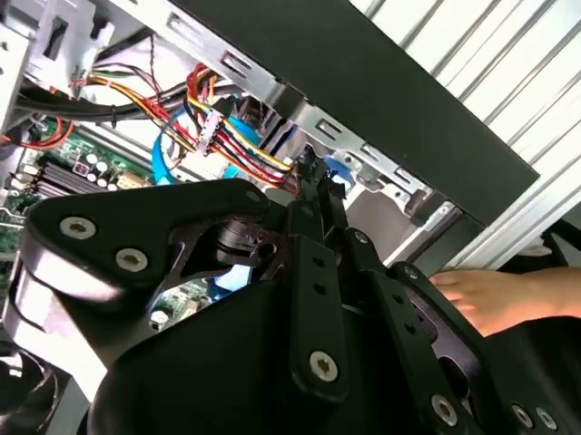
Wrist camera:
> does the point at <82, 24> exceed 420mm in distance from the camera
No
> Camera-wise, the point at <327, 326> or the point at <367, 117>, which is closer? Tell me briefly.
The point at <327, 326>, I think.
> Does the point at <118, 331> sit beyond the 30mm mark from the camera?
Yes
> Straight-line distance, the point at <118, 331> to the point at <367, 117>? Report lengths in millimeters. Tell me briefly.
My estimate is 124mm.
> For my depth test, please say which of the point at <408, 116> and the point at <40, 338> is the farther object. Tell me briefly.
The point at <408, 116> is the farther one.
> How far is the point at <477, 361> from me, looking through this camera? Report lengths in millimeters. Tell me briefly.
Roughly 92mm from the viewpoint.
